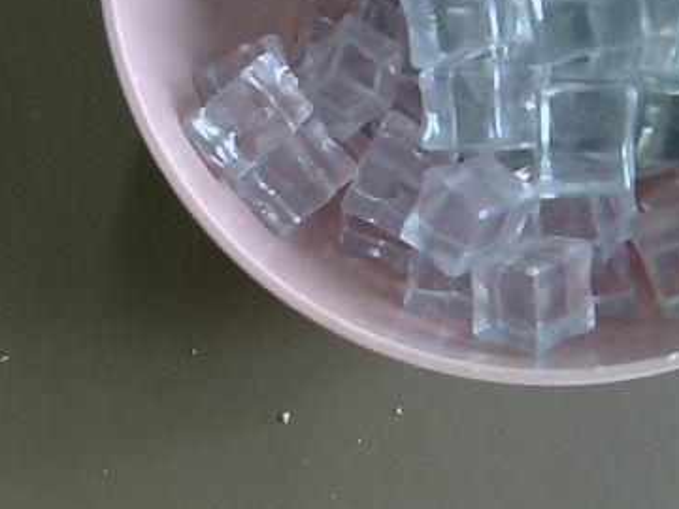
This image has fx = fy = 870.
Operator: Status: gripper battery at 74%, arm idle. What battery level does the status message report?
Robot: 74%
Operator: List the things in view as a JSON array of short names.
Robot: ["pink bowl", "clear cubes", "brownish-grey surface", "small pale crumbs"]
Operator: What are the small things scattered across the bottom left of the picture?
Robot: small pale crumbs or specks
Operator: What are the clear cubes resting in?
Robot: in the pink bowl
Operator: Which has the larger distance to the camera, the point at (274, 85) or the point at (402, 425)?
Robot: The point at (402, 425).
